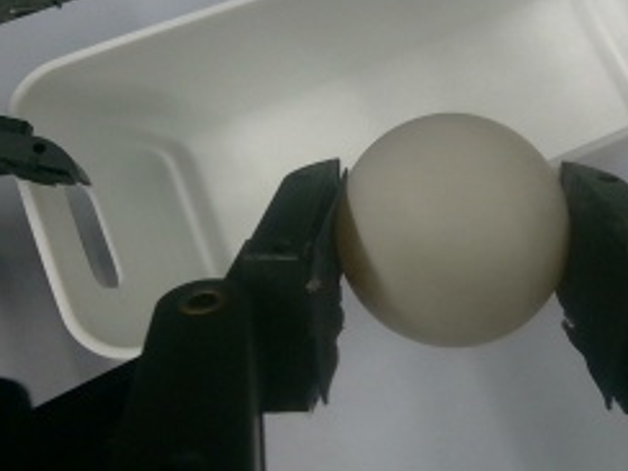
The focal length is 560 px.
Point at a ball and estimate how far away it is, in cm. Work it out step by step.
Position in the image: (451, 209)
Opposite edges: (452, 114), (452, 346)
Size in the image = 346 - 114 = 232 px
True size: about 4.1 cm
Distance from the camera = focal length * true size / size in the image = 560 * 4.1 / 232 = 9.9 cm
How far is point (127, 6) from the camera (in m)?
0.293
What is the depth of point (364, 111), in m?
0.281
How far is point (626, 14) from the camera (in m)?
0.292
